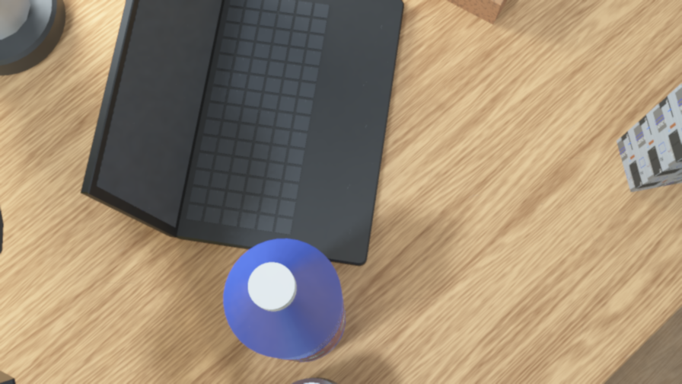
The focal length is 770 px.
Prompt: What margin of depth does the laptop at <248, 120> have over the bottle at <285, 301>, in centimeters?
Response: 34.2

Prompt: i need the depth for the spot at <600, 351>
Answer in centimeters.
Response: 78.3

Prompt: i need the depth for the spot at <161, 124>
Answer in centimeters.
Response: 74.4

